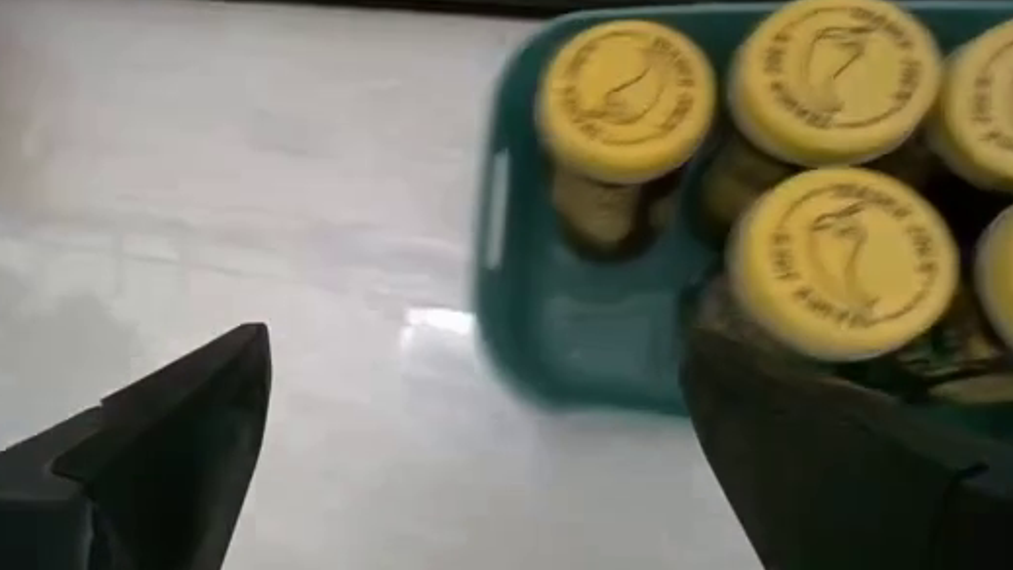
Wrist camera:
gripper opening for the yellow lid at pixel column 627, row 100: 2.0 in
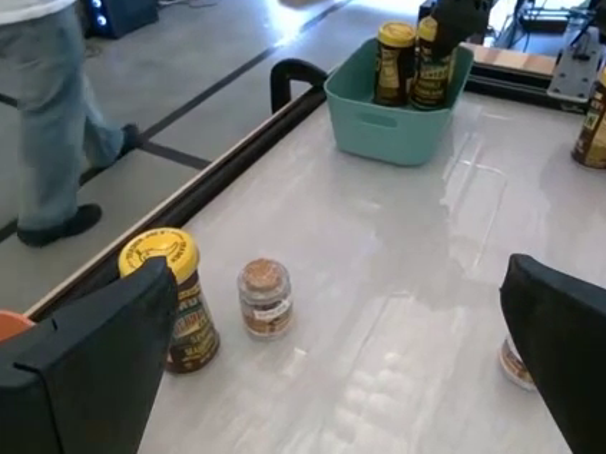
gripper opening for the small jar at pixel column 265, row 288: 1.5 in
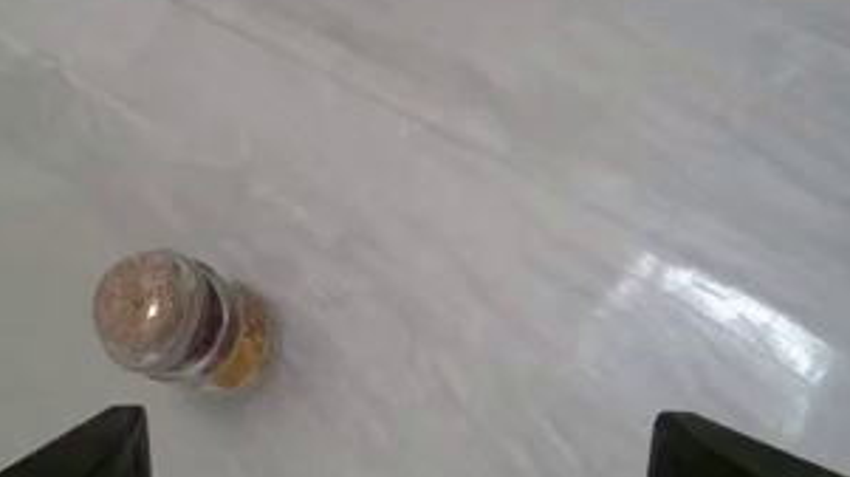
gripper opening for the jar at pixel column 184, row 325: 1.5 in
